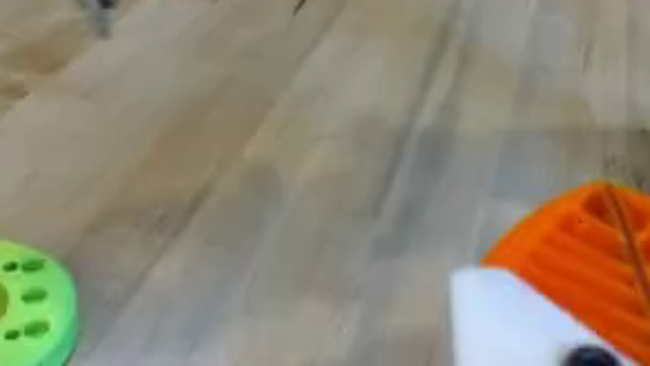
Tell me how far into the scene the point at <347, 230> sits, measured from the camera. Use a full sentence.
In this image, the depth of the point at <347, 230> is roughly 16.9 inches.
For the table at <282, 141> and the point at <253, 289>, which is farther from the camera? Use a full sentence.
In terms of distance to the camera, between the table at <282, 141> and the point at <253, 289> the larger belongs to the table at <282, 141>.
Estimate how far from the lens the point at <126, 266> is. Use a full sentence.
Seen from the camera, the point at <126, 266> lies at a depth of 15.8 inches.
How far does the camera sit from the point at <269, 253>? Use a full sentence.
The range from the camera to the point at <269, 253> is 16.3 inches.
